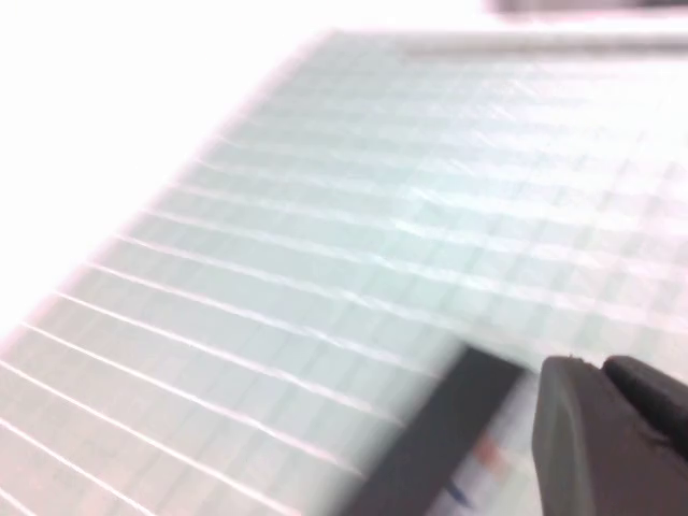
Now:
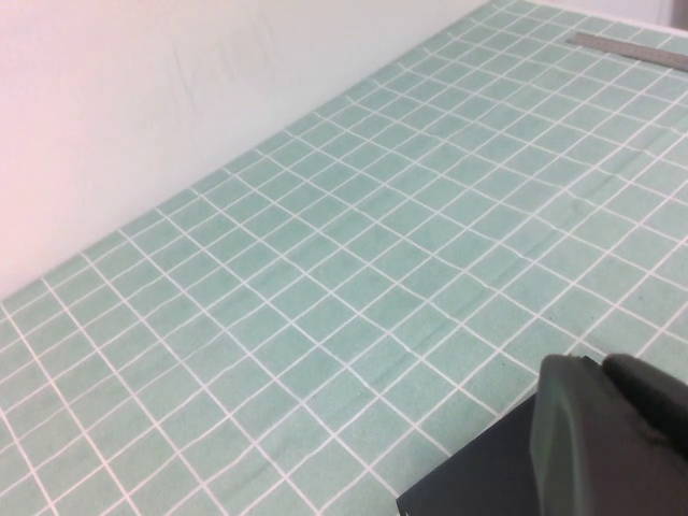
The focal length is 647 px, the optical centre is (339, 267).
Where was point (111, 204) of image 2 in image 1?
out of view
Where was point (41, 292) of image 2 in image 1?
out of view
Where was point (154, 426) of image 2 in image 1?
out of view
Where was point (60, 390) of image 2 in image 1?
out of view
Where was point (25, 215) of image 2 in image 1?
out of view
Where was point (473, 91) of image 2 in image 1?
[313, 124]
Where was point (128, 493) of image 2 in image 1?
out of view
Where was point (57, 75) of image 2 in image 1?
out of view
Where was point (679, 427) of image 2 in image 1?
on the gripper
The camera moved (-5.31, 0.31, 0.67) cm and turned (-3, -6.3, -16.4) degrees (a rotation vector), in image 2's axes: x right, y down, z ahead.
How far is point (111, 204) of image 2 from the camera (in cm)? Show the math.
In image 1: out of view, so can't triangulate
Depth ≈ 74.0 cm
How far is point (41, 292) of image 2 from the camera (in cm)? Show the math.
In image 1: out of view, so can't triangulate
Depth ≈ 70.2 cm
